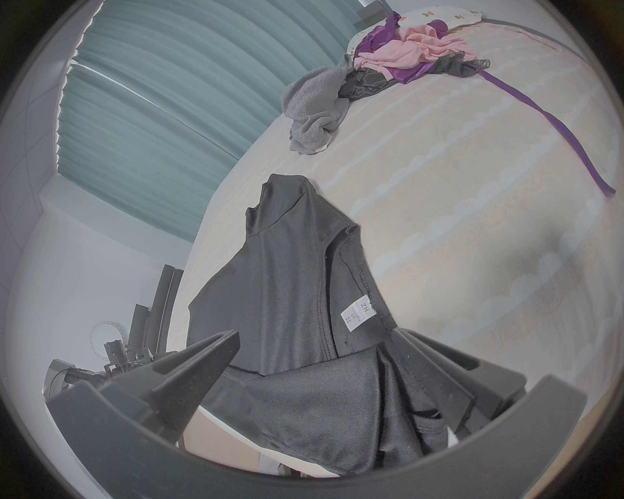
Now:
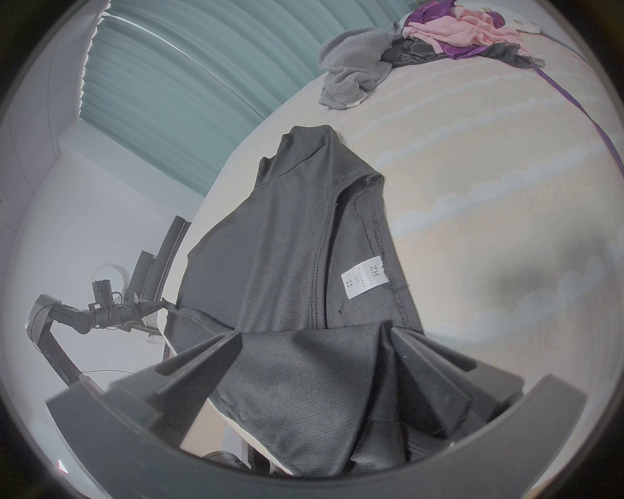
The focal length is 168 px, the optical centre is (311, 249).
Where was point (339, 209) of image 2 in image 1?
[328, 259]
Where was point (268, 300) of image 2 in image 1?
[284, 343]
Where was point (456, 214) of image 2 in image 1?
[420, 251]
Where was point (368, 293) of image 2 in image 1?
[364, 324]
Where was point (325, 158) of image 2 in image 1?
[307, 210]
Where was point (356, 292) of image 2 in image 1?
[354, 325]
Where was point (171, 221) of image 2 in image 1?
[160, 271]
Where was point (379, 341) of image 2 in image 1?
[378, 359]
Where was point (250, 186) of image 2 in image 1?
[241, 236]
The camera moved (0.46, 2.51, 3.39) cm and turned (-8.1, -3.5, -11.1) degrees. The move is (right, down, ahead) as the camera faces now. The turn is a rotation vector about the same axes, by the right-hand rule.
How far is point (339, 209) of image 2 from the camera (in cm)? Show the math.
In image 1: (328, 259)
Lens distortion: small
With the camera's turn undone = (328, 259) rotated by (8.1, 3.5, 11.1) degrees = (338, 239)
Disparity in y = 239 - 209 = 30 px
Pixels from centre = 239 - 249 = -10 px
Depth = (focal length * move down - pixels from centre * move ahead) / disparity = (168 * 2.51 - (-10) * 3.39) / 30 = (421.68 - (-33.9)) / 30 = 455.58 / 30 = 15.2 cm
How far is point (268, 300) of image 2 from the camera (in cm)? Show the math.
In image 1: (284, 343)
Lens distortion: too large to triangulate
Depth by eye: about 15.7 cm
